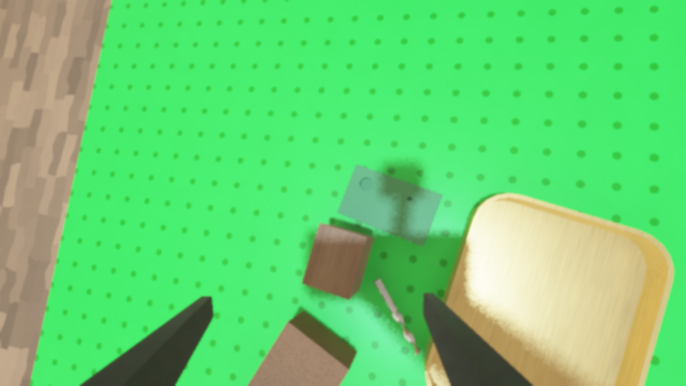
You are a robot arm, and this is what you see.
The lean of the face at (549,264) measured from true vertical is 90 degrees.
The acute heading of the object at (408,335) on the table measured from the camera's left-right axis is 60 degrees.
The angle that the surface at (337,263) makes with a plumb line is 90 degrees.
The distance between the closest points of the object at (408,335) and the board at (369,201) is 48 millimeters.
